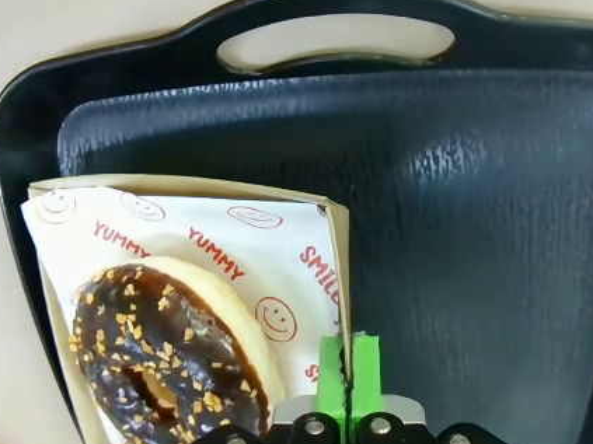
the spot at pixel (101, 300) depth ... 0.161 m
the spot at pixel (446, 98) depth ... 0.186 m
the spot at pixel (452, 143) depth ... 0.192 m
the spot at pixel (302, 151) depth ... 0.198 m
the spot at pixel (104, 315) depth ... 0.160 m
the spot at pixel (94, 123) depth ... 0.202 m
